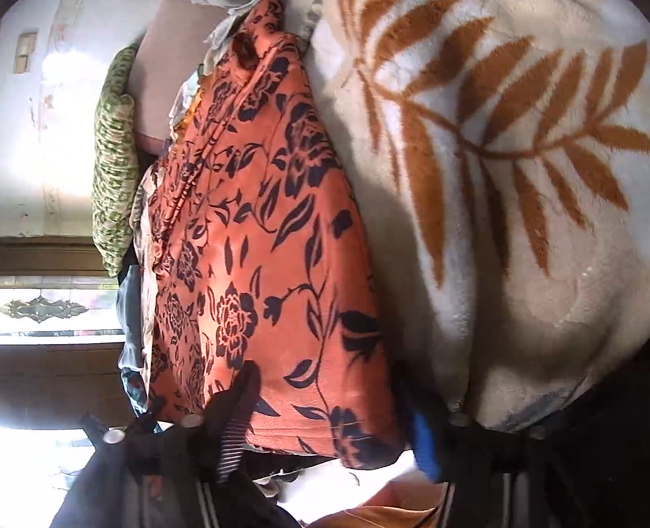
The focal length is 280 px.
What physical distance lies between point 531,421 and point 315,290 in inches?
4.87

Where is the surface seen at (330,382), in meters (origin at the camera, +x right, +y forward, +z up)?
(0.003, 0.128, -0.057)

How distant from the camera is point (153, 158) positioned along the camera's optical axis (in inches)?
27.41

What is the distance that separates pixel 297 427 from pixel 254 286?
10.1cm

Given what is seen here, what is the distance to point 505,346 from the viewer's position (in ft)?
0.28

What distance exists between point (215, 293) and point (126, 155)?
0.66 meters

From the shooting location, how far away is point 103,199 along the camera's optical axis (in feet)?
2.17

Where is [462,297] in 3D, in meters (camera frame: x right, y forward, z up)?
(0.046, 0.086, -0.010)

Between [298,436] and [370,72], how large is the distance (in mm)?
199

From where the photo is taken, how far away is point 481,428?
6.6 centimetres

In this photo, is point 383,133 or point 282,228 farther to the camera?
point 282,228

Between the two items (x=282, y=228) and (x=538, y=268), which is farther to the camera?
(x=282, y=228)

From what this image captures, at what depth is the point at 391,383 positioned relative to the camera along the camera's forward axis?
0.11 metres

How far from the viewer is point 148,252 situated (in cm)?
67.4

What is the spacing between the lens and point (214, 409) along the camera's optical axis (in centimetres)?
8.3

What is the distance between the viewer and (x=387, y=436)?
0.10 meters

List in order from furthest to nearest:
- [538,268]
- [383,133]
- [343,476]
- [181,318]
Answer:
[343,476] > [181,318] > [383,133] > [538,268]

